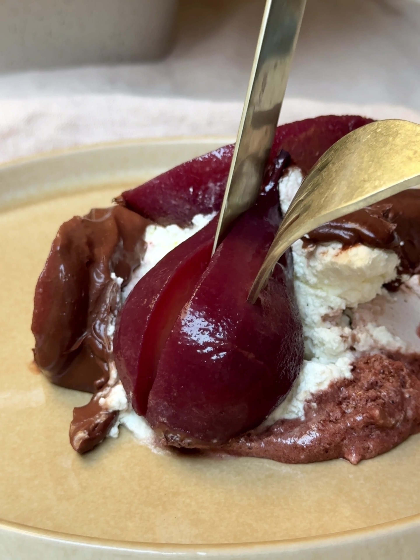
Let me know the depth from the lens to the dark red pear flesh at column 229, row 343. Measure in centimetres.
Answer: 21.0 cm
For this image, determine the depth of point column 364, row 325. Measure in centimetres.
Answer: 23.7 cm
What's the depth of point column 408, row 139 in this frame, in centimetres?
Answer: 18.6 cm
